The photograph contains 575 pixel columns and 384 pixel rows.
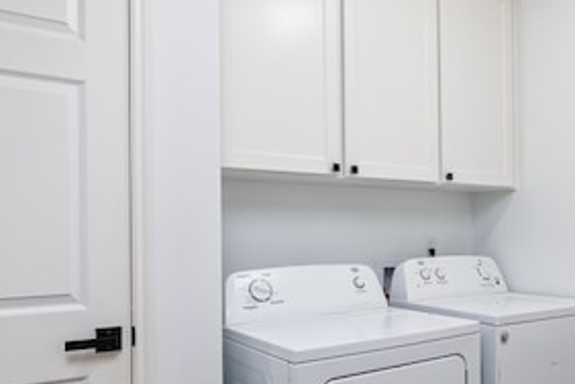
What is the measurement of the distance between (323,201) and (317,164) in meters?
0.44

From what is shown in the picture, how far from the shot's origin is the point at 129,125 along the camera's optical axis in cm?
161

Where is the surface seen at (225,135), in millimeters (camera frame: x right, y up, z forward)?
(-190, 184, 1898)

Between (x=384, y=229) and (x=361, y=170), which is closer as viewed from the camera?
(x=361, y=170)

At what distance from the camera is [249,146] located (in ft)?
6.35

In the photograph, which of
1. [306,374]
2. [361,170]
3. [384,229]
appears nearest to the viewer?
[306,374]

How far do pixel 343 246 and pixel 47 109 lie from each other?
1.40 m

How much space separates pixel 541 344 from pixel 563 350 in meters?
0.15

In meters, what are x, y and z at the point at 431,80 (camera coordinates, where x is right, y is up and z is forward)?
(0.67, 0.50, 2.36)

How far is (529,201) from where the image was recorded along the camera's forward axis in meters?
2.51

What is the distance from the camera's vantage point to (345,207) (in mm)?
2529

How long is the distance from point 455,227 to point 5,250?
2.14 m

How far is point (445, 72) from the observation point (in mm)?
2396

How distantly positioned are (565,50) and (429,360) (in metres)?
1.68

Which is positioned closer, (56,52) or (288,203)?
(56,52)

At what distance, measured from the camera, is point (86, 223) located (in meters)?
1.54

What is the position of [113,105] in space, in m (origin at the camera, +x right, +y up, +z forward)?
(-0.46, 0.23, 1.60)

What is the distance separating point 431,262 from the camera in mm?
2374

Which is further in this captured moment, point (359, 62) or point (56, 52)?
point (359, 62)

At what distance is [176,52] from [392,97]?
0.96 metres

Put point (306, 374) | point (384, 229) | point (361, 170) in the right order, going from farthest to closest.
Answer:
point (384, 229)
point (361, 170)
point (306, 374)

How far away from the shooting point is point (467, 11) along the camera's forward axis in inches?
98.0

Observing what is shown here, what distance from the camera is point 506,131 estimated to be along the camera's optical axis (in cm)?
256
